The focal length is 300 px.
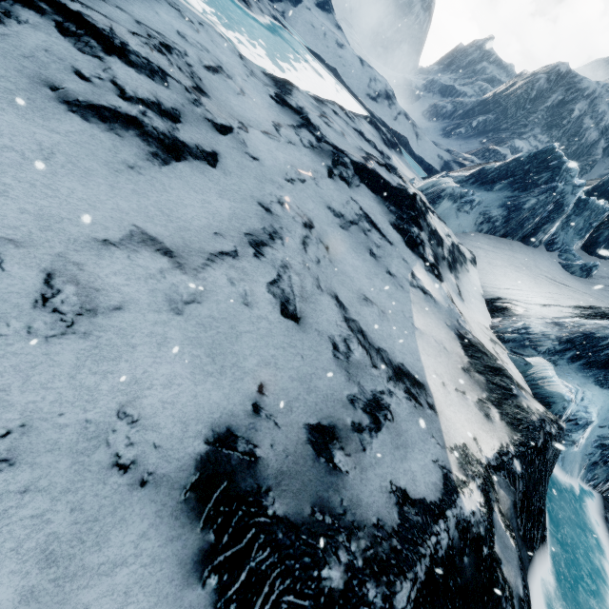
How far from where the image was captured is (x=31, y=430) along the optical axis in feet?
8.34

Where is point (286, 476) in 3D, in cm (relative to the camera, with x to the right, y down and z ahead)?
(-20, 194, 344)

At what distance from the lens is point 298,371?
4535 mm

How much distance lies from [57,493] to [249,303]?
9.89ft

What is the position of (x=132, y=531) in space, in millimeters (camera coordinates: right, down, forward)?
(-1493, 1972, 2646)

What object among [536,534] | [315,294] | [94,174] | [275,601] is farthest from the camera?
[536,534]

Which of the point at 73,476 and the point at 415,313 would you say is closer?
the point at 73,476

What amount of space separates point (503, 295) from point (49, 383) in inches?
705

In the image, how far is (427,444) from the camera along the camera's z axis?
16.4 feet

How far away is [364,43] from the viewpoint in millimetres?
73188

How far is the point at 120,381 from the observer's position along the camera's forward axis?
3135mm

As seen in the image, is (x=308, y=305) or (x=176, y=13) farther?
(x=176, y=13)

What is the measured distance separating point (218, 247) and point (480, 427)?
6569 mm

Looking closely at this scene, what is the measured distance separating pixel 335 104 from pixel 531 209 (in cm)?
1459

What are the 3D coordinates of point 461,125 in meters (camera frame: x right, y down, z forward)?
(28.93, -32.95, 55.94)

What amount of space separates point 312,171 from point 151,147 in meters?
5.47

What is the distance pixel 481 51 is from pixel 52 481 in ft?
364

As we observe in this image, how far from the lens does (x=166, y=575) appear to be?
263 cm

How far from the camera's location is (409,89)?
61.5 meters

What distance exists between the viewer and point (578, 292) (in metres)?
17.4

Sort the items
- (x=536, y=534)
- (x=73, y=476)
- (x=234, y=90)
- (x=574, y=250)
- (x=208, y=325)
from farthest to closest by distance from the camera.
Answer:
(x=574, y=250) → (x=234, y=90) → (x=536, y=534) → (x=208, y=325) → (x=73, y=476)

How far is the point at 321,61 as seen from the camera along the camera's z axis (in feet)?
102

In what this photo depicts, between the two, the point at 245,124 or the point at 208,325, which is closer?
the point at 208,325
